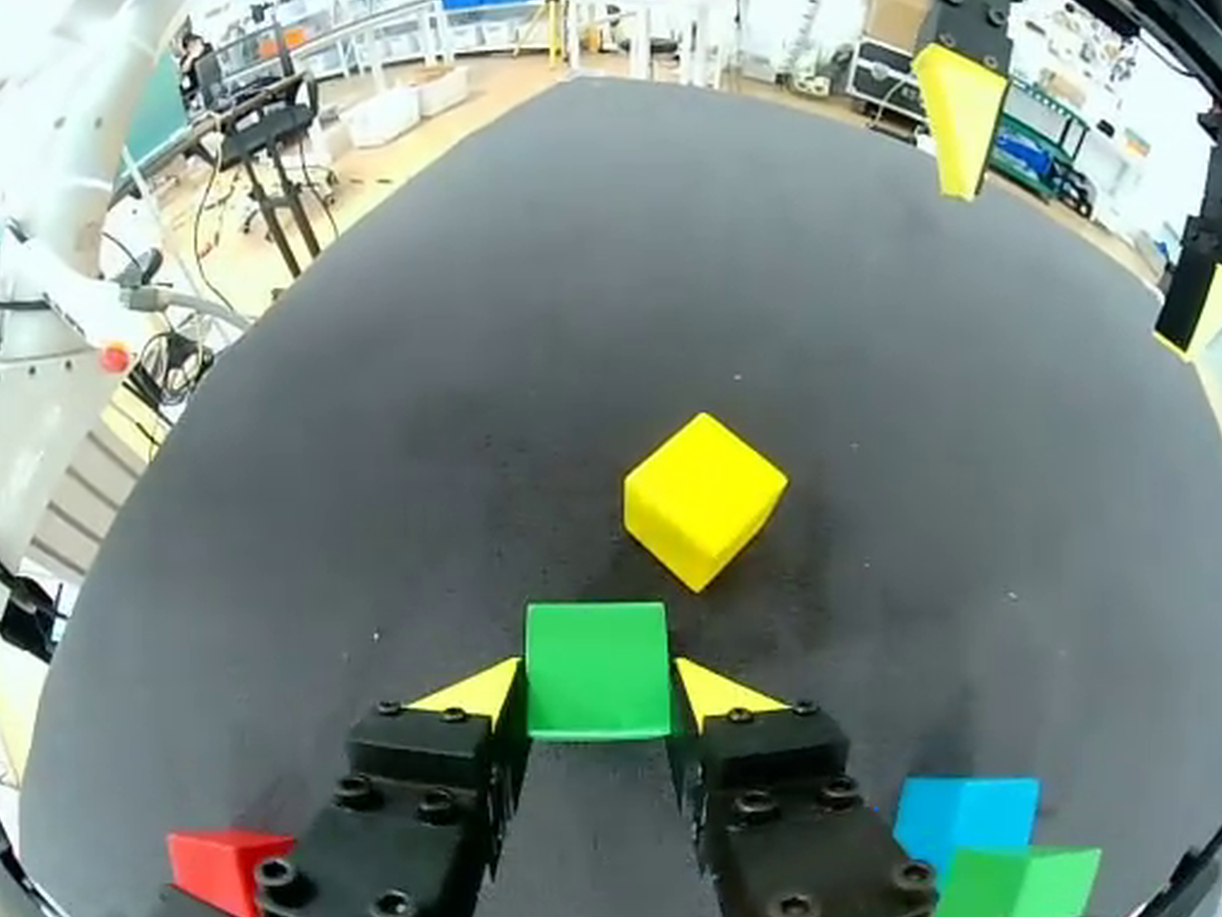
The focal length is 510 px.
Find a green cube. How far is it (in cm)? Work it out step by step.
Location: (596, 656)
Edge pixels: (526, 674), (668, 670)
Apparent size = √((668 − 526)² + (674 − 670)²) = 142 px
Actual size ≈ 2.9 cm
Distance from the camera = focal length × actual size / apparent size = 510 × 2.9 / 142 = 10.4 cm
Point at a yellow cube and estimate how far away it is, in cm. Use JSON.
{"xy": [704, 493], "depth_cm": 12.2}
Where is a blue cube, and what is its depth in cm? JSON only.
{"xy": [944, 812], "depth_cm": 8.5}
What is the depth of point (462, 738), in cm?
6.6
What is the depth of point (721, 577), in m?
0.142
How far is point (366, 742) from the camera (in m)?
0.061
